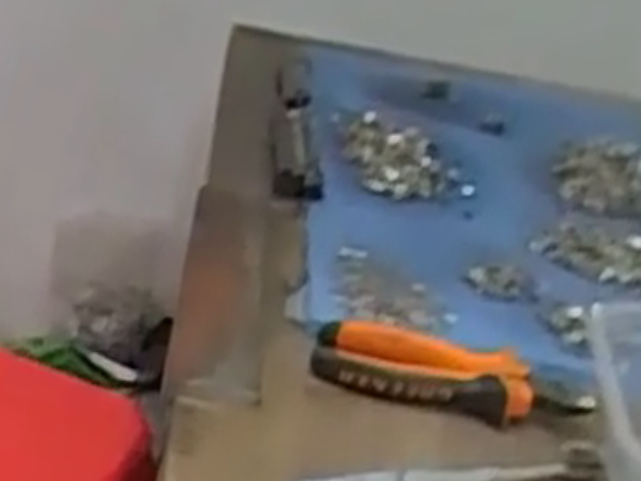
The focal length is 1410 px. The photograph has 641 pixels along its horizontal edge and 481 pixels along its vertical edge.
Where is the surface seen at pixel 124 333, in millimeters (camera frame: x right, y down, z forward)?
(-241, 115, 1720)

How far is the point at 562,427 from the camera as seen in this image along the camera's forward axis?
751mm

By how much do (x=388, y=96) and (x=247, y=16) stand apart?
0.148m

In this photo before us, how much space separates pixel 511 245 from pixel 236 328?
0.268 meters

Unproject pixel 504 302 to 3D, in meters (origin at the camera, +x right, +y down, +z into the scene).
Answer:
(0.112, 0.038, 0.868)

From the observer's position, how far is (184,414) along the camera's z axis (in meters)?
0.706

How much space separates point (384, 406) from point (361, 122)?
35.0 cm

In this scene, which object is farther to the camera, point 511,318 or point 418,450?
point 511,318

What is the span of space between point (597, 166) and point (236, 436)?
0.495m

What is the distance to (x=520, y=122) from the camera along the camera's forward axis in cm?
116.4

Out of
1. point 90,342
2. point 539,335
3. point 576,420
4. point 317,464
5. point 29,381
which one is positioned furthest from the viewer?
point 90,342

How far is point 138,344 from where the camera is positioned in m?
1.677

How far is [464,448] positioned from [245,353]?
0.404 ft

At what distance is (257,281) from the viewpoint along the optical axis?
80.3 centimetres

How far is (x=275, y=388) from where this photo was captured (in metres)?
0.731

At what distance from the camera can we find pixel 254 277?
804 mm

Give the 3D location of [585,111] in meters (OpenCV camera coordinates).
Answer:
(0.224, -0.109, 1.215)

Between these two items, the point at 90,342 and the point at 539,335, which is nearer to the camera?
the point at 539,335

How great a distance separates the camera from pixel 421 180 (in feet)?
3.272

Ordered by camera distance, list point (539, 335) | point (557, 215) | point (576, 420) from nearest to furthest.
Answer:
point (576, 420) → point (539, 335) → point (557, 215)

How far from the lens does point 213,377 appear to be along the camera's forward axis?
723 mm

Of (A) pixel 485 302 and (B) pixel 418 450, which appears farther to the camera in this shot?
(A) pixel 485 302

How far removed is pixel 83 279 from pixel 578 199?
753 millimetres
